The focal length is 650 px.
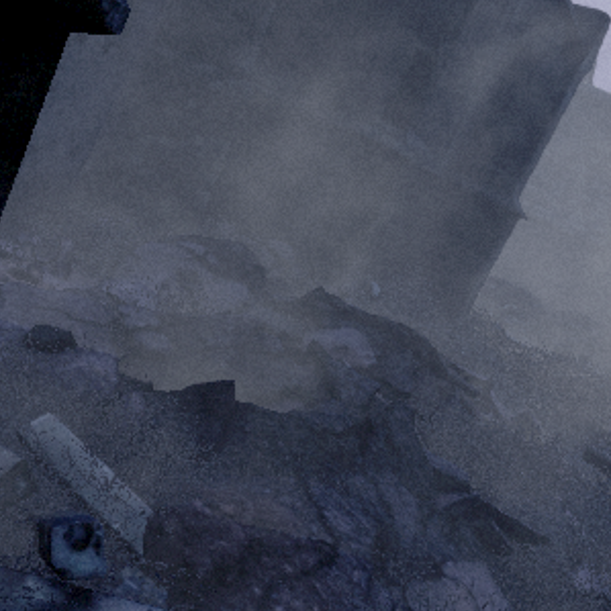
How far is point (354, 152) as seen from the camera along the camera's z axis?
7.91m

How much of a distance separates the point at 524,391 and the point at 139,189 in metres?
5.60

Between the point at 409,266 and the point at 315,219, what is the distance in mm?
2869

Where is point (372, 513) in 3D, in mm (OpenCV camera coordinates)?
(311, 996, 3511)

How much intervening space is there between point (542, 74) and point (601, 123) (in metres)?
19.3

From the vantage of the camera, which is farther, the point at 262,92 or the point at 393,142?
the point at 262,92

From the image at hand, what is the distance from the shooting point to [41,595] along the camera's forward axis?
7.22ft

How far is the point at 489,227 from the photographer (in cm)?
1042

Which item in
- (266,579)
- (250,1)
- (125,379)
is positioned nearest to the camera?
(266,579)

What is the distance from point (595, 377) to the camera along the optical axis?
1201cm

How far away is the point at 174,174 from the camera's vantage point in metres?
7.20

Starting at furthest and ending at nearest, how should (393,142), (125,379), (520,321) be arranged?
(520,321) → (393,142) → (125,379)

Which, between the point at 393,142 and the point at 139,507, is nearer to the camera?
the point at 139,507

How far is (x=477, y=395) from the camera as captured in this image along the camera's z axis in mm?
7073

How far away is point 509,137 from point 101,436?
29.2 ft

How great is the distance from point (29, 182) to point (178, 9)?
2.63 meters

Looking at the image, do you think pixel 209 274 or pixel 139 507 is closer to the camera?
pixel 139 507

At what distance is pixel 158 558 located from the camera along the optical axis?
2587 mm

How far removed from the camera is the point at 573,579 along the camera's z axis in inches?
168

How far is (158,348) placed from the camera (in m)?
3.85

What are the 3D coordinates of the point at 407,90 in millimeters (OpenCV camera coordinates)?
(1245, -2676, 7917)

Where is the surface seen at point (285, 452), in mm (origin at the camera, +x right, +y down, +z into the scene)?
(-127, 742, 3618)

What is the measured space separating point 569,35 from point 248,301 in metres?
7.31
